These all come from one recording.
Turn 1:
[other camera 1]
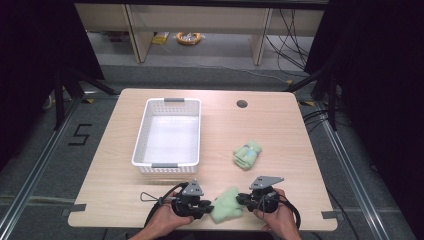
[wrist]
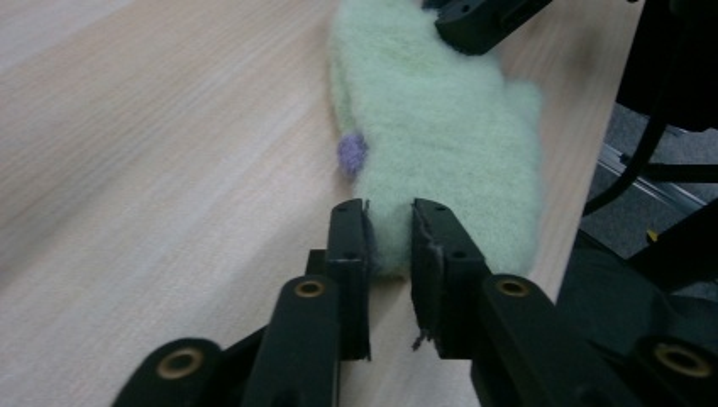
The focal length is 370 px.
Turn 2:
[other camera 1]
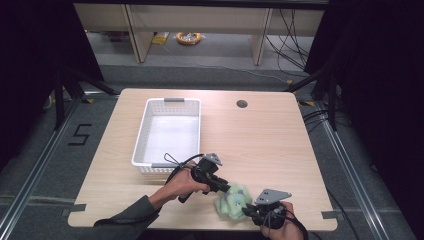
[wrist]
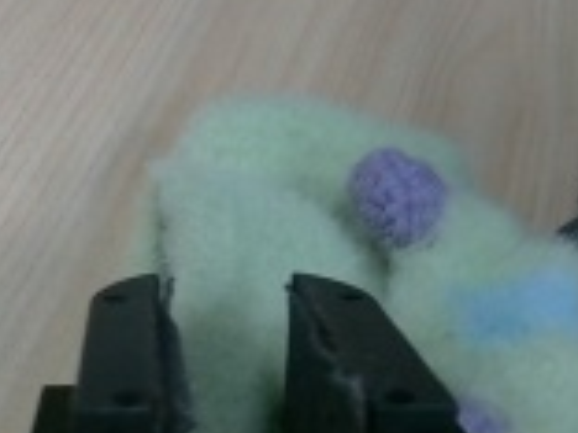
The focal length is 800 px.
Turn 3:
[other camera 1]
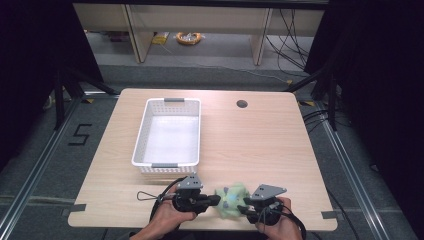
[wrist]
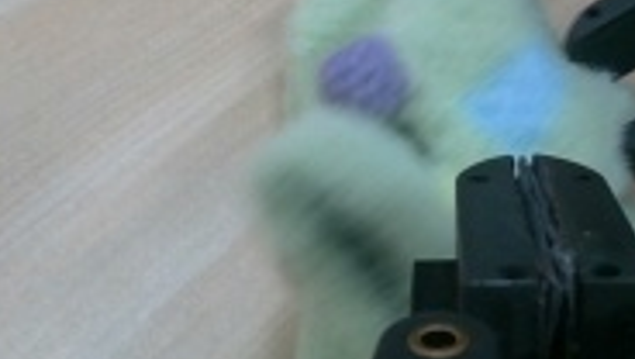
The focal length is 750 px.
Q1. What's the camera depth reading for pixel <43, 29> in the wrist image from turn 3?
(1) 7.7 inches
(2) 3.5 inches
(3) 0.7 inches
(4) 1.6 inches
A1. 1

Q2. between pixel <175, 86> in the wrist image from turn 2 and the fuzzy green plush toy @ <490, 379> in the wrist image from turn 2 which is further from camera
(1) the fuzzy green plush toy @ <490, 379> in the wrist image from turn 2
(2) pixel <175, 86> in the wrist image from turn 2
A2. 2

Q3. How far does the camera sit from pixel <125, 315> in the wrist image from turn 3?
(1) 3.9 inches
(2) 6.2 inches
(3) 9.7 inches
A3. 2

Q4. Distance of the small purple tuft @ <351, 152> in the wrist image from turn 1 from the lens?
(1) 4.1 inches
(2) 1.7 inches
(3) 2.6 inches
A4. 1

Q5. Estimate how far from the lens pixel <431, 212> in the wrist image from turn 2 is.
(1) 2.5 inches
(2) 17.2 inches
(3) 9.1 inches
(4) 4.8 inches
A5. 4

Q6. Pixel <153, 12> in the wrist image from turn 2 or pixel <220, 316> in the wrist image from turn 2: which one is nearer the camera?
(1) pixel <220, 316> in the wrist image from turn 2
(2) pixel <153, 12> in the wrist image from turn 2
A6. 1

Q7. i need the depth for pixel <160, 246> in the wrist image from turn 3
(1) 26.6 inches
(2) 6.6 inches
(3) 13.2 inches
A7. 2

